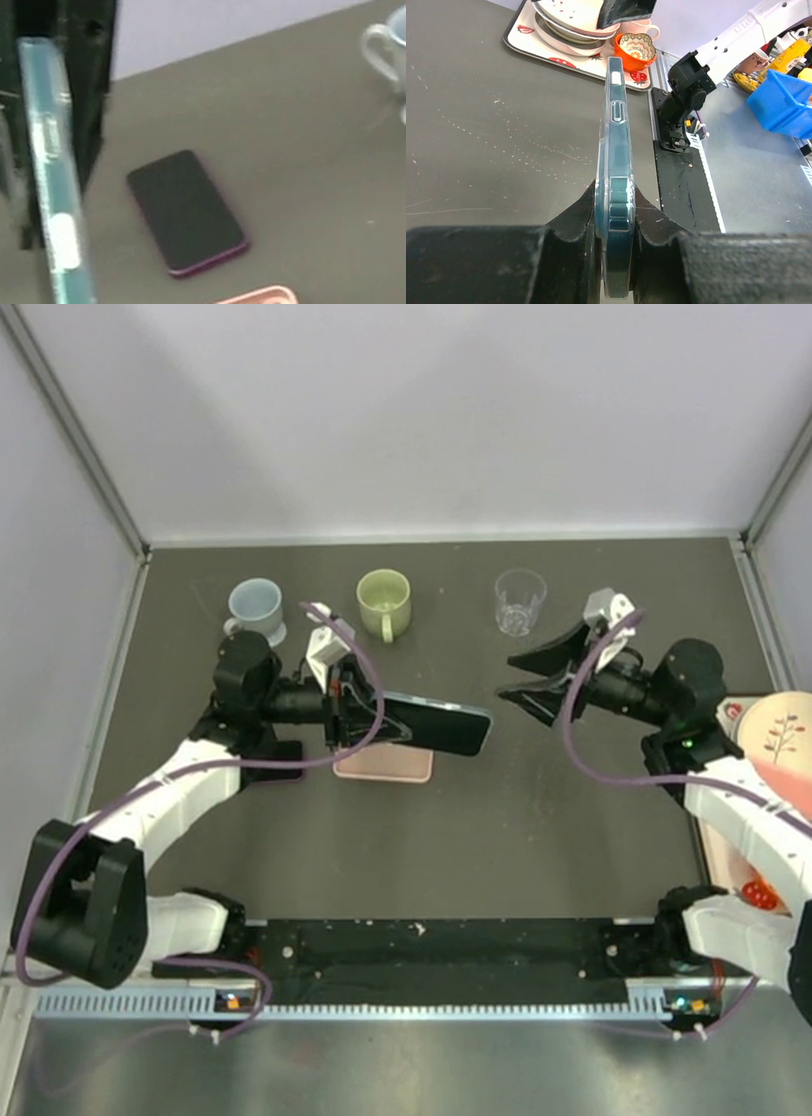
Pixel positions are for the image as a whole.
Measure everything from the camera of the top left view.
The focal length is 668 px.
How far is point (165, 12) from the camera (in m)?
0.78
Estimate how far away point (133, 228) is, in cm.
58.0
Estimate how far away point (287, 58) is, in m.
0.74
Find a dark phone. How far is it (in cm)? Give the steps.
Pixel: (187, 211)
Edge pixels: (149, 230), (221, 194)
Span in pixels = sqrt((221 - 149)^2 + (230 - 194)^2) = 80 px
Real span: about 6.9 cm
Depth = focal length * real span / span in pixels = 668 * 6.9 / 80 = 57.6 cm
